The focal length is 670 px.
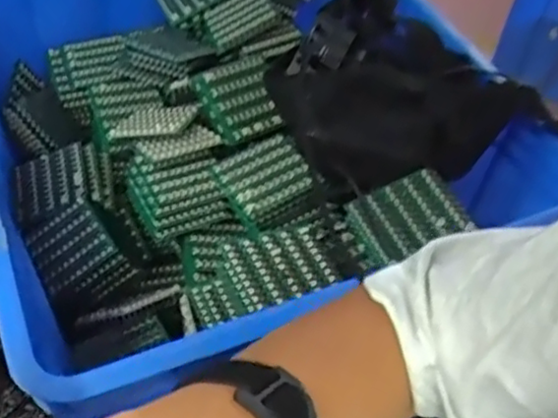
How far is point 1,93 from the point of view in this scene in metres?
0.883

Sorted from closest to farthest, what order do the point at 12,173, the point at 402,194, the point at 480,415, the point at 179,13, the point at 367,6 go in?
the point at 480,415, the point at 402,194, the point at 367,6, the point at 12,173, the point at 179,13

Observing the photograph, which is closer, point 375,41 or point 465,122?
point 465,122

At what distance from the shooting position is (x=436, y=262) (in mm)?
371

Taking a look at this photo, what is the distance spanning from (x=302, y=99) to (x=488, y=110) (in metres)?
0.165

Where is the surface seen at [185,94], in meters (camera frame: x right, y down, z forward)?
(-0.112, -0.136, 0.796)

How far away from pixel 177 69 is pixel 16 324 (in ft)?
1.397

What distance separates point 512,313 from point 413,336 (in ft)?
0.195

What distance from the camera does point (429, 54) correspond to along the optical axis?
633 millimetres

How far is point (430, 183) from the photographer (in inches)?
23.24

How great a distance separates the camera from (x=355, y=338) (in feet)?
1.185

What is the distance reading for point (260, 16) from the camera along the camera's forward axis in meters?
0.817

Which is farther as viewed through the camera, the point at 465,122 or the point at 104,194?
the point at 104,194

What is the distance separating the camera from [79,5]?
85.3 centimetres

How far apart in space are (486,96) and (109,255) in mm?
381

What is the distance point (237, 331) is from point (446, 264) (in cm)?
15.2

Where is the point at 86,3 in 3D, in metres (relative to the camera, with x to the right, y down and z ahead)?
(-0.247, -0.264, 0.856)

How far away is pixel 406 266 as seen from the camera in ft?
1.219

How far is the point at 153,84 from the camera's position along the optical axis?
0.804 m

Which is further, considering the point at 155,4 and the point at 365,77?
the point at 155,4

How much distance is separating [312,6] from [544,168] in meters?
0.402

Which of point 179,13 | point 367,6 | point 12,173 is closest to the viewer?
point 367,6

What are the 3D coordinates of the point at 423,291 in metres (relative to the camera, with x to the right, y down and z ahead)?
(0.075, 0.043, 0.346)
